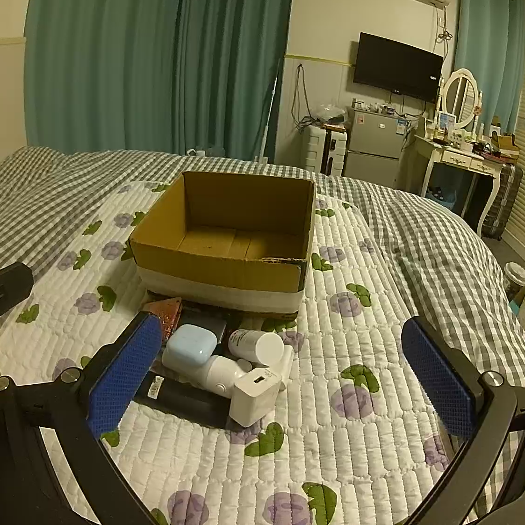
> Now determine: the white charger block seen at <254, 394> or the pale blue earbud case seen at <190, 346>, which is farther from the camera?
pale blue earbud case
> Give me the range from the camera to the white bottle seen at <257, 344>. (Unit: cm) Leave out the unit.
28.6
> The black cylinder seen at <185, 399> — depth, in cm? Leave out the unit.
25.3
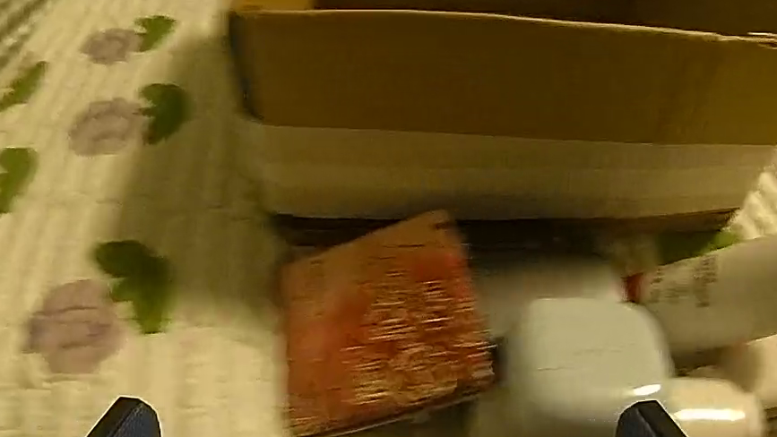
> Now determine: the red-brown packet seen at <382, 323> or the open cardboard box seen at <524, 64>, which is farther from the camera?
red-brown packet
> Give me the range from the camera to the white tube seen at <731, 296>. (Unit: cm) Leave out the unit.
16.0
> The light blue case seen at <578, 360> — depth, in cm? Leave out the unit.
14.3
